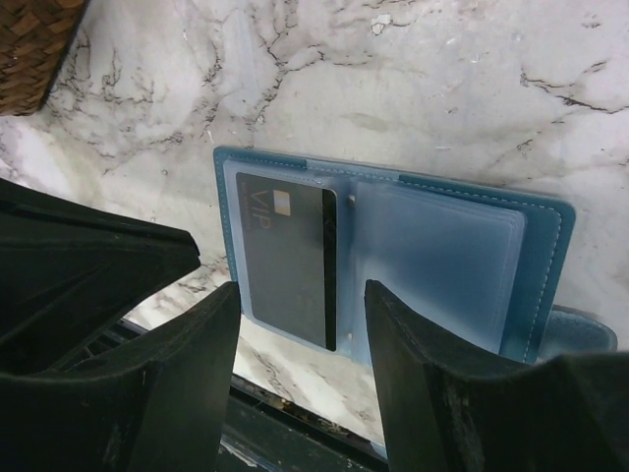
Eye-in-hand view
Which half of the frame is the better place to drop a tool that must not touch the part of the brown woven divided tray near (35,27), left or right?
A. left
B. right
Answer: B.
If the camera pans steadily, which direction, left or right, makes the brown woven divided tray near (35,27) drop out of view soonest?
A. left
B. right
Answer: B.
